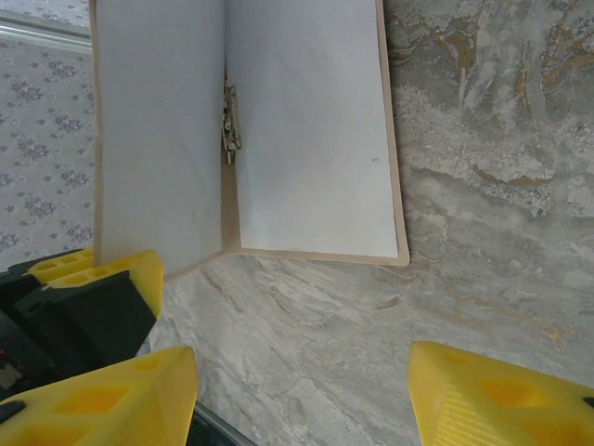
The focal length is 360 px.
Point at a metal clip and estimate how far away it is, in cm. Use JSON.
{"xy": [232, 138], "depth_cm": 39.9}
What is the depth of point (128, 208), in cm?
23.3
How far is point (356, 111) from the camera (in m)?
0.269
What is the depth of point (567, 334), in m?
0.179
